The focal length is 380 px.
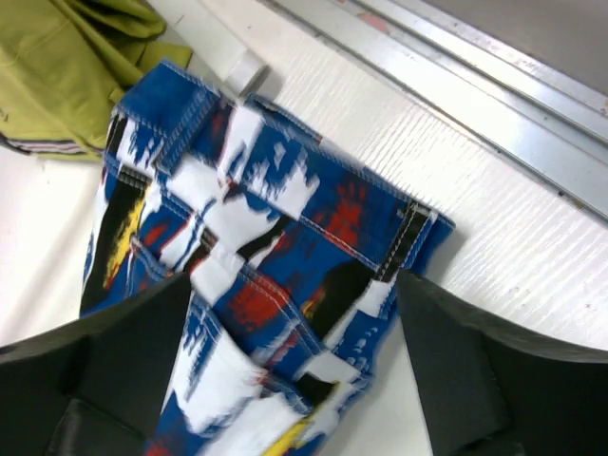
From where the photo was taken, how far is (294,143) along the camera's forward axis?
0.203m

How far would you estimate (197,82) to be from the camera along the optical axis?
0.212 m

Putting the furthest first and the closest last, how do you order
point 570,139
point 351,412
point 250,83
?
1. point 250,83
2. point 351,412
3. point 570,139

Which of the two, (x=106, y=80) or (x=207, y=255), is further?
(x=106, y=80)

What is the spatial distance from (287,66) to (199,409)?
229mm

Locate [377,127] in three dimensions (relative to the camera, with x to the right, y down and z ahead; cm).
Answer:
(4.3, -6.2, 22.6)

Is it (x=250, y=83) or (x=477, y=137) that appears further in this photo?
(x=250, y=83)

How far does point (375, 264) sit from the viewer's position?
0.179 m

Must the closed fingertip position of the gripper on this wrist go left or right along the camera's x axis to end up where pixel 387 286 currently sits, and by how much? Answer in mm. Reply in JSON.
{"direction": "right", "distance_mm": 44}

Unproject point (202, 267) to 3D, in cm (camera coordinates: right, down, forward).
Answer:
(-6.2, 2.2, 22.7)

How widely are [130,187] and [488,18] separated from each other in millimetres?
234

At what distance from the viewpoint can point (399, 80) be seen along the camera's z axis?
0.735 ft

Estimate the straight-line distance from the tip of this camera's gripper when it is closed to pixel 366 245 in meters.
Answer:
0.049

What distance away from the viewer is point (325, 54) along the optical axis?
248 mm

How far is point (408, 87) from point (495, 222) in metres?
0.093

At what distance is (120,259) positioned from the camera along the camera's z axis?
0.844 ft

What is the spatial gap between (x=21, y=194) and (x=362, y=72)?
41.3 cm

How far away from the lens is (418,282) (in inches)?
4.87

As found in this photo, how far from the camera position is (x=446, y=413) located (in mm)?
97

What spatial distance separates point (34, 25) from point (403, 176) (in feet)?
0.777

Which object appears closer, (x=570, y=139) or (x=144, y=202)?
(x=570, y=139)

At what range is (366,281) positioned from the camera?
0.599ft

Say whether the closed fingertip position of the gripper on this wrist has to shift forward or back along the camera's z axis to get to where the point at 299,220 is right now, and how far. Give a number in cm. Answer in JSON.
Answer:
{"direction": "forward", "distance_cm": 5.1}

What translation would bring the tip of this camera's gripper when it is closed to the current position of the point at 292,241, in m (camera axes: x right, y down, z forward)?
(-0.002, -0.013, 0.054)

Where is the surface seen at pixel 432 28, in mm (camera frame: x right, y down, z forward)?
(76, -122, 223)

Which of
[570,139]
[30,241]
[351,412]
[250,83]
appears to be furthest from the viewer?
[30,241]

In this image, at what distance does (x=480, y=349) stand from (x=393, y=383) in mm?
147
